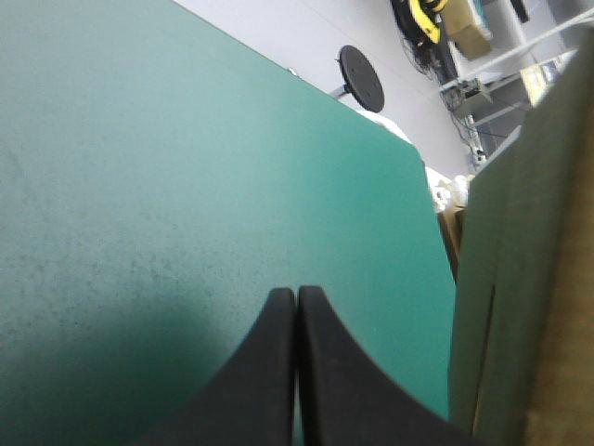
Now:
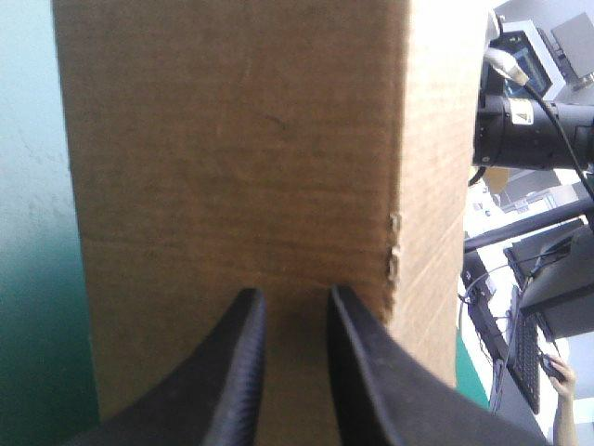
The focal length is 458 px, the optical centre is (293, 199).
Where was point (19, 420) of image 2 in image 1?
out of view
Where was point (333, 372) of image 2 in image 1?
on the gripper
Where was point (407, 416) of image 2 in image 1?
on the gripper
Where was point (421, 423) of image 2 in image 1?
on the gripper
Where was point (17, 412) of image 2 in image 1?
out of view
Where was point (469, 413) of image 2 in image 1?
on the gripper
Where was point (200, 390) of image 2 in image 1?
on the gripper
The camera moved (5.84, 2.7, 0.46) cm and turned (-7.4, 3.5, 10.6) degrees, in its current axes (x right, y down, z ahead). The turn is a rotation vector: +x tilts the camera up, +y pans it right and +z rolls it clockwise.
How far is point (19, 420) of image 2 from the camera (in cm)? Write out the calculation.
In image 1: out of view, so can't triangulate
Estimated depth: about 28.7 cm
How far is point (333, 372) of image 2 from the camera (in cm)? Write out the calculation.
In image 1: it moves with the camera, so can't triangulate
Estimated depth: about 10.7 cm
